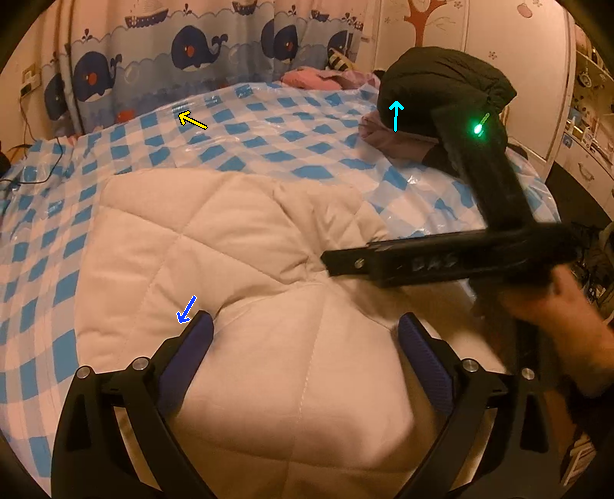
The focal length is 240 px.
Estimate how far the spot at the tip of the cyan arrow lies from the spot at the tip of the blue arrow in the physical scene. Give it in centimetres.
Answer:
approx 44.7cm
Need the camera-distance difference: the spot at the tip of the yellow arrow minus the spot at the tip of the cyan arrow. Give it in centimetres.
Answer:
by 24.3cm
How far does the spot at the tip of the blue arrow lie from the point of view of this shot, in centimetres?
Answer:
11.1cm from the camera.
